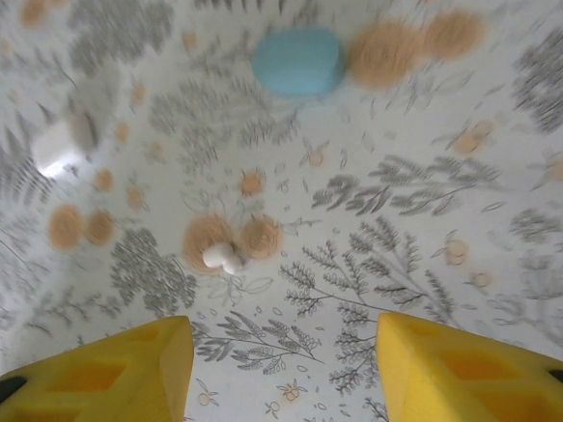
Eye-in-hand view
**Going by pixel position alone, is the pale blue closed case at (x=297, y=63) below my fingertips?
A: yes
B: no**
B: no

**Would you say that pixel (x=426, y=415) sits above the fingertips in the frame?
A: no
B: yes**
A: no

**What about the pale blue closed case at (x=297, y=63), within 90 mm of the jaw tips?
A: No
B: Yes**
A: No

